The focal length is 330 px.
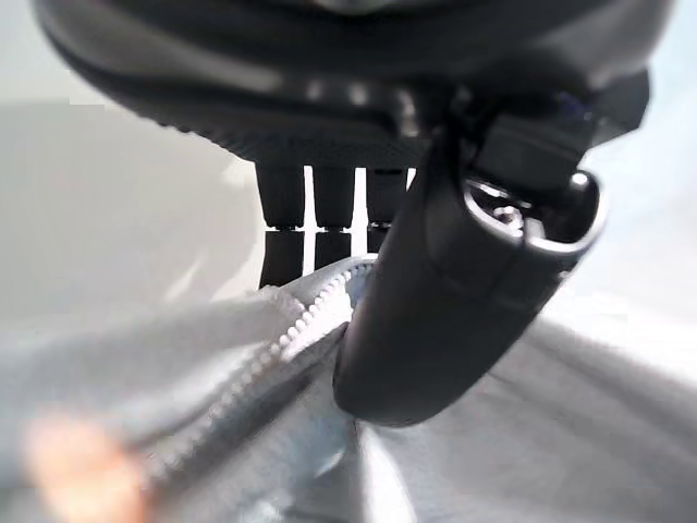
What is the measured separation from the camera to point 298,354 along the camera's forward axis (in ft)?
0.289

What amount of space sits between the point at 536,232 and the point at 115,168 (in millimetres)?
171

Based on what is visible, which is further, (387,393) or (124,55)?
(387,393)

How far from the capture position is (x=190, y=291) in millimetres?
188

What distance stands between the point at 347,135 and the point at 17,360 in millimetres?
127

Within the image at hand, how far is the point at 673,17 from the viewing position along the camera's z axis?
21.0 centimetres

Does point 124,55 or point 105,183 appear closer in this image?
point 124,55

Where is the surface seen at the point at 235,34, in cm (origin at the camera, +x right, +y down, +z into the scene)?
(-1.7, -3.1, 4.3)

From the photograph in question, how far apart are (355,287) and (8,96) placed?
6.30 inches

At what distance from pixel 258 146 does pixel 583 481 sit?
5.25 inches

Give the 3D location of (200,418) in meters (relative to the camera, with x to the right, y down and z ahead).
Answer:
(-0.046, 0.041, 0.093)

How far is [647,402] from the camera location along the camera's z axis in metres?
0.091

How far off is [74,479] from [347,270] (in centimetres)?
10.7

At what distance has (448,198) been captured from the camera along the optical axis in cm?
4.9

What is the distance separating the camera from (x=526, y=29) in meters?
0.040

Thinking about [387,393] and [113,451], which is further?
[113,451]

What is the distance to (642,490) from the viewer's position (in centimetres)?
8.8

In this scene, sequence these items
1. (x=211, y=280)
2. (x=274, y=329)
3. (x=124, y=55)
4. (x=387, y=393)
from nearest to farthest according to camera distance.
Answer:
(x=124, y=55), (x=387, y=393), (x=274, y=329), (x=211, y=280)

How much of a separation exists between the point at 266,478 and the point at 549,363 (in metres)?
0.086

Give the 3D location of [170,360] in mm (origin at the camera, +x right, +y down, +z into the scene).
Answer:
(-60, 27, 102)

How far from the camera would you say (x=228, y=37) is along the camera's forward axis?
4.3 centimetres

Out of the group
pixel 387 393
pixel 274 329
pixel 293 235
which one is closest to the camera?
pixel 387 393

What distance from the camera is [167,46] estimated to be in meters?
0.044
